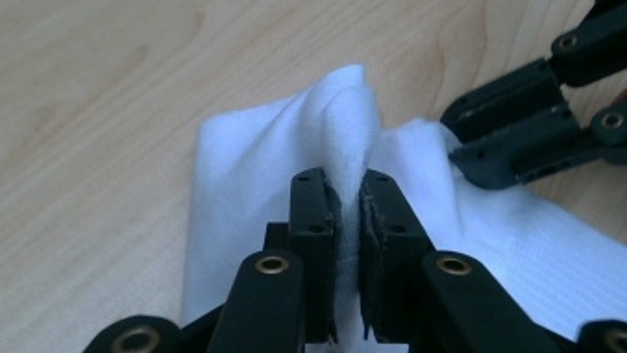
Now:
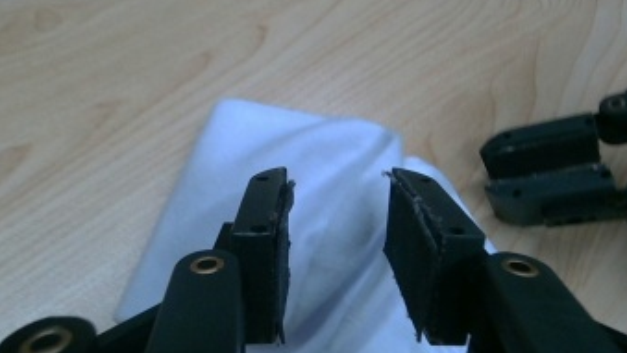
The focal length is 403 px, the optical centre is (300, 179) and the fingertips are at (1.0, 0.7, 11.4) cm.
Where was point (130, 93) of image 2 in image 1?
[68, 94]
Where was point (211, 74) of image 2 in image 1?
[149, 66]
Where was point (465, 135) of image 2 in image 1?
[412, 90]
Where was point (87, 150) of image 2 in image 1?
[27, 154]
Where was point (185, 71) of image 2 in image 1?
[123, 66]
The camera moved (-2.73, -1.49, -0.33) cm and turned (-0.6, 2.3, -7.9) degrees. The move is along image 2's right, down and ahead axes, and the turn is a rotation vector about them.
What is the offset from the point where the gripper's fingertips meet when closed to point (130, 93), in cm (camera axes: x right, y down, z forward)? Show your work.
In image 1: (68, 94)
Lens distortion: small
Corrected for the turn = (68, 94) rotated by (0.6, -2.3, 7.9) degrees = (60, 54)
Disparity in x = 60 - 130 = -70 px
Pixels from centre = 60 - 300 = -240 px
Depth = (focal length * move right - pixels from centre * move ahead) / disparity = (403 * (-2.73) - (-240) * (-0.33)) / (-70) = (-1100.19 - 79.2) / (-70) = -1179.39 / (-70) = 16.8 cm
Right of the camera = (x - centre x) * depth / focal length = (130 - 300) * 16.8 / 403 = -7.1 cm
Down from the camera = (y - centre y) * depth / focal length = (93 - 179) * 16.8 / 403 = -3.6 cm
From the fingertips = (right, down, depth) - fingertips = (-7.1, -3.6, 16.8) - (1.0, 0.7, 11.4) = (-8.1, -4.3, 5.4) cm
If I closed now, would that point be between the fingertips? no
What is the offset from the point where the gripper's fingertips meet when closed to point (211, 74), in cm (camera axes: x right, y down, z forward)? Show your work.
In image 1: (149, 66)
Lens distortion: small
Corrected for the turn = (149, 66) rotated by (0.6, -2.3, 7.9) degrees = (147, 38)
Disparity in x = 147 - 211 = -64 px
Pixels from centre = 147 - 300 = -153 px
Depth = (focal length * move right - pixels from centre * move ahead) / disparity = (403 * (-2.73) - (-153) * (-0.33)) / (-64) = (-1100.19 - 50.49) / (-64) = -1150.68 / (-64) = 18.0 cm
Right of the camera = (x - centre x) * depth / focal length = (211 - 300) * 18.0 / 403 = -4.0 cm
Down from the camera = (y - centre y) * depth / focal length = (74 - 179) * 18.0 / 403 = -4.7 cm
From the fingertips = (right, down, depth) - fingertips = (-4.0, -4.7, 18.0) - (1.0, 0.7, 11.4) = (-5.0, -5.4, 6.6) cm
If I closed now, would that point be between the fingertips? no
